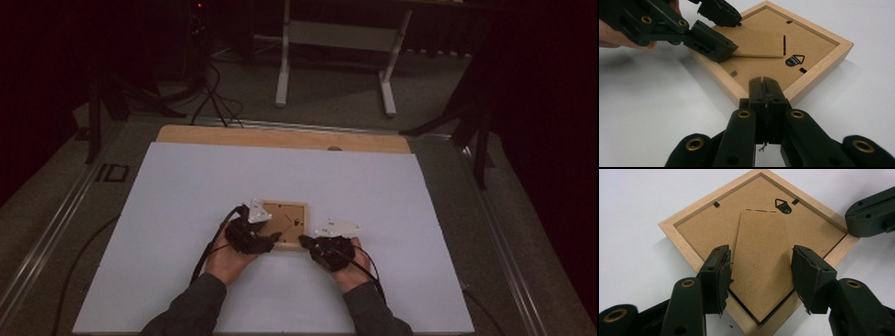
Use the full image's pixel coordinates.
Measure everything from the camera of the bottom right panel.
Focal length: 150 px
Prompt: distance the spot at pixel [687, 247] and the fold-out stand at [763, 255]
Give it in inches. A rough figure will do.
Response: about 2 in

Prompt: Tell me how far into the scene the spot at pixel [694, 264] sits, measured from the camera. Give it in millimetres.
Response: about 107 mm

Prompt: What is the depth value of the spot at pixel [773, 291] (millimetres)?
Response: about 87 mm

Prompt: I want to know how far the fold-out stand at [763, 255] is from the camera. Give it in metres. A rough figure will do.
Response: about 0.10 m

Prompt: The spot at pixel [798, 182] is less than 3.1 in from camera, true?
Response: no

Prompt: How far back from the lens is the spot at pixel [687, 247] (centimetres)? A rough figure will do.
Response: about 11 cm

